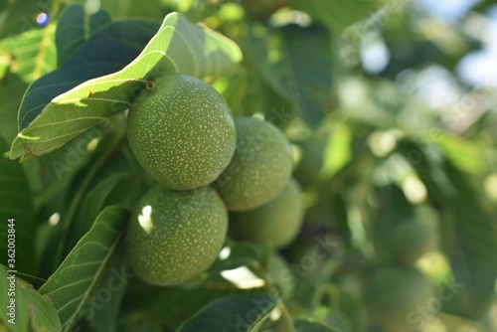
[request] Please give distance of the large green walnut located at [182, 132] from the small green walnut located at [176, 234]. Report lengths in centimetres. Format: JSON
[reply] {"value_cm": 4.6}
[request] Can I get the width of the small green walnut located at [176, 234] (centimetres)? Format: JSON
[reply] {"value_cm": 4.1}
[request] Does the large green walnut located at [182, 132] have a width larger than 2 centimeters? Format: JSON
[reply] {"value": true}
